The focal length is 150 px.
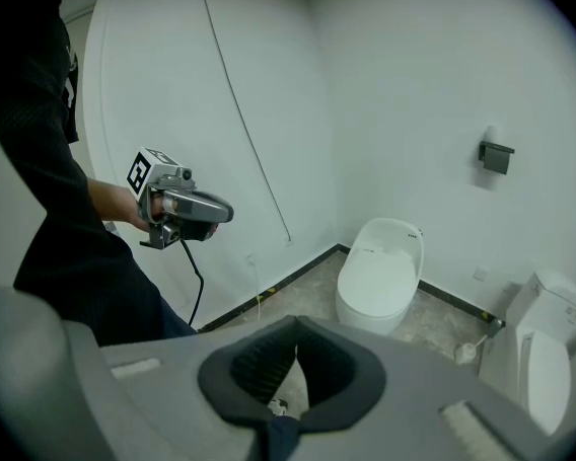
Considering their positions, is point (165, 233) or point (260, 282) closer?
point (165, 233)

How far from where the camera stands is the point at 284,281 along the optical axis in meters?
1.322

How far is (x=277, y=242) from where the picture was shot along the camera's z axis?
1.192 m

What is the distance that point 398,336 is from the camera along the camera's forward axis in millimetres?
718

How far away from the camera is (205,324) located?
979mm

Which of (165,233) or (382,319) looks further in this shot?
(382,319)

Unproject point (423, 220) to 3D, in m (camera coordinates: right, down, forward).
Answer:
(0.938, -0.085, 0.849)

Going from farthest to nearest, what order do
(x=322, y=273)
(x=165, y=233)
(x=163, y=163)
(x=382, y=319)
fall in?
1. (x=322, y=273)
2. (x=382, y=319)
3. (x=165, y=233)
4. (x=163, y=163)

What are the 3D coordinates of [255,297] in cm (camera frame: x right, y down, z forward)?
(-27.4, 54.3, 117.2)

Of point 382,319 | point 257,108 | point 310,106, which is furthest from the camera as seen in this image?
point 310,106

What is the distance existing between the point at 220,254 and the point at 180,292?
0.370 m

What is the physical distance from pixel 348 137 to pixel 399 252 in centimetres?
97.1

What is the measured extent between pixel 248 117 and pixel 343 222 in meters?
1.218

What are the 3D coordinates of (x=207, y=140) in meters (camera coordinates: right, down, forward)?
(-0.448, -0.502, 0.741)

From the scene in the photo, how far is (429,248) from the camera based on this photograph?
2.814 ft

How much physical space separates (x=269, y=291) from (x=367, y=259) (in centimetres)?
83.6

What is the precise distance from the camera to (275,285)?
1.276 m

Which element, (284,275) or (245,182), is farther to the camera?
(284,275)

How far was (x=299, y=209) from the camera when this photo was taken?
123.8 centimetres

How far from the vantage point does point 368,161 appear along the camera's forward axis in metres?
1.051

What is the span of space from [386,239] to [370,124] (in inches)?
33.01

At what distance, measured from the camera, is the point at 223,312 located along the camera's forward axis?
105.1cm

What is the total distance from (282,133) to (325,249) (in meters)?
1.151
